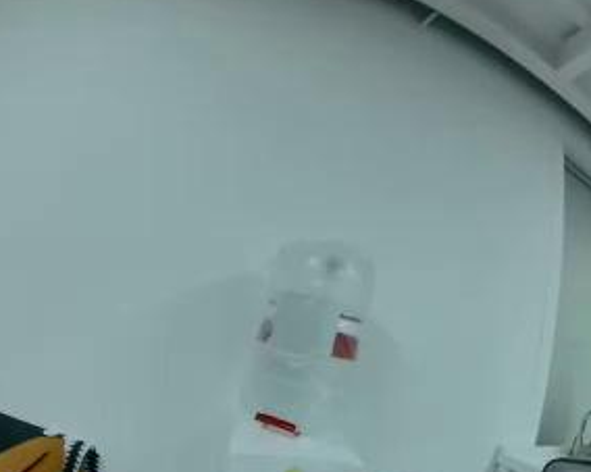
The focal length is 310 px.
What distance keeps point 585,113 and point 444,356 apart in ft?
5.57

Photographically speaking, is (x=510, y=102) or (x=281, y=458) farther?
(x=510, y=102)

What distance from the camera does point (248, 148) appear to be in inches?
43.43

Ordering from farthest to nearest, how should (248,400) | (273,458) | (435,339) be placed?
(435,339) > (248,400) > (273,458)

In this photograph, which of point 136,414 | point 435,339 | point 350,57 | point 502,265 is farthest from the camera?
point 350,57

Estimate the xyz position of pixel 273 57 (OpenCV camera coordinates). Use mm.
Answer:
(-104, -694, 1241)

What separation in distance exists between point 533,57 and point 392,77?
81.0cm

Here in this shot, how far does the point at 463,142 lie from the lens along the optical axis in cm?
126.0

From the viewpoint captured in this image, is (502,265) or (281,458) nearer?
(281,458)

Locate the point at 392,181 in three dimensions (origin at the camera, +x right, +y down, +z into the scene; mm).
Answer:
(342, -207, 1140)

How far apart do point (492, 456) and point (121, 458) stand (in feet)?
4.34

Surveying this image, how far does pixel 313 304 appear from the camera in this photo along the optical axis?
0.68 meters

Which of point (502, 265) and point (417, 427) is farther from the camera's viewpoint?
point (502, 265)

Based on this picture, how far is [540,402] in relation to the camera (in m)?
0.95

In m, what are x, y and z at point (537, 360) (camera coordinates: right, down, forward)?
(1.028, 0.487, 1.007)

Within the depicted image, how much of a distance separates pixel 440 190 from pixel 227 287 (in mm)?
852

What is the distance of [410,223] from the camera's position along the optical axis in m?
1.10

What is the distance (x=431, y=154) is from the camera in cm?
120.8

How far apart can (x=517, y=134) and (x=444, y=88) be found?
0.44 metres

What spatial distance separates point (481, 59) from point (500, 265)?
1.14 meters

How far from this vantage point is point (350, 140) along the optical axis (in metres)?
1.17

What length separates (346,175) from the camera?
1119mm

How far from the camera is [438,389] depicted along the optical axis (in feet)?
3.01
